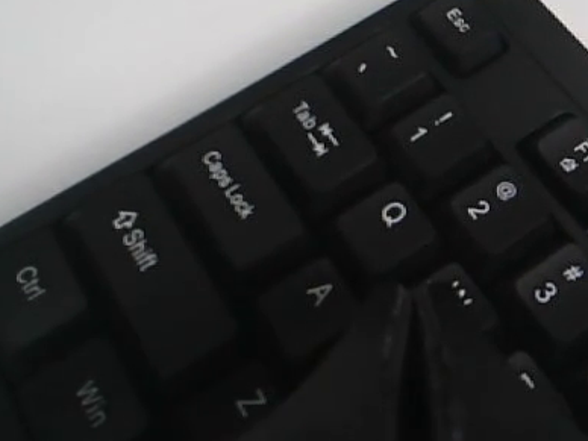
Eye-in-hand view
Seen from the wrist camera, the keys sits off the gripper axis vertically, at 0.8 inches up.
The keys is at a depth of 5.4 inches.
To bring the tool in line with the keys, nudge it left.
